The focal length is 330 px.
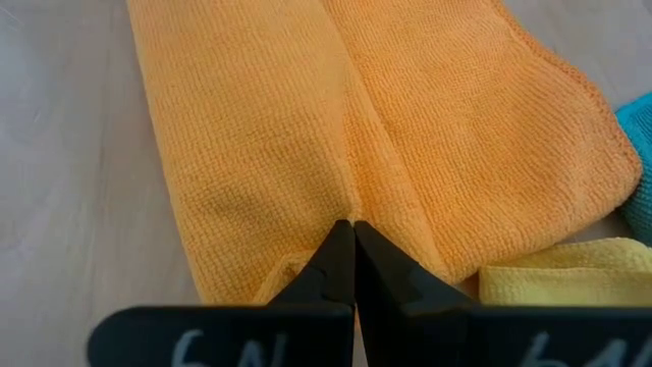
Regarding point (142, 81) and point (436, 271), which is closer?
point (436, 271)

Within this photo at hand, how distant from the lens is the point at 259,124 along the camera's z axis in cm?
12.1

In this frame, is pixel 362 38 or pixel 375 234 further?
pixel 362 38

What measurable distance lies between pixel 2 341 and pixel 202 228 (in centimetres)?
6.9

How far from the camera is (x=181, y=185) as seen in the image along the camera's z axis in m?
0.114

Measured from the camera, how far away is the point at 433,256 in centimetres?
11.2

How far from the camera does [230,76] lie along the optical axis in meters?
0.128

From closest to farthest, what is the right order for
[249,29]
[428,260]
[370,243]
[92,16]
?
[370,243], [428,260], [249,29], [92,16]

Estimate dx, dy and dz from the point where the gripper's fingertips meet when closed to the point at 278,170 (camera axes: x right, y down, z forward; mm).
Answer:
(-28, -23, 6)

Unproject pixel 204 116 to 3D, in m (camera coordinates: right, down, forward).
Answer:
(-0.047, -0.025, 0.124)

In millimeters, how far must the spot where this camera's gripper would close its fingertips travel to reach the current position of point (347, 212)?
10

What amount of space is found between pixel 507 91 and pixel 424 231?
8.2 centimetres

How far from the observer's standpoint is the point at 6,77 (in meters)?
0.138

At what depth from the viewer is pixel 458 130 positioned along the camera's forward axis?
0.140 m

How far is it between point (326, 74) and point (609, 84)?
0.142m

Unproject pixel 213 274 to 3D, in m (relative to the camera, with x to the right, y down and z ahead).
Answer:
(-0.037, 0.029, 0.105)

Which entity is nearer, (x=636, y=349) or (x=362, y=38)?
(x=636, y=349)

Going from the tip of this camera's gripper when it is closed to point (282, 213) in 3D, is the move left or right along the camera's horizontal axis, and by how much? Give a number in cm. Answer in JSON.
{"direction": "left", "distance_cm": 2.6}

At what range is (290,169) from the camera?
11.5 cm

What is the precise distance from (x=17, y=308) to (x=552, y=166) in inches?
7.71

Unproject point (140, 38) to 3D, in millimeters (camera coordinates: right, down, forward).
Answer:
(-79, -61, 137)

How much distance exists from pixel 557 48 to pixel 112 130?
0.213 m

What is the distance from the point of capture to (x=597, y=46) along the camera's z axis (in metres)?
0.170

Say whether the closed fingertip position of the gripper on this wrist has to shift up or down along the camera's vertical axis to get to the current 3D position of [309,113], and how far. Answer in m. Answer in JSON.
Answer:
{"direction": "up", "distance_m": 0.044}

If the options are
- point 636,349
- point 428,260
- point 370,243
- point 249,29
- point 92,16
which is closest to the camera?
point 636,349

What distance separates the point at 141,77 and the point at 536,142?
0.170m

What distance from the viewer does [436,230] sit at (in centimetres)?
12.0
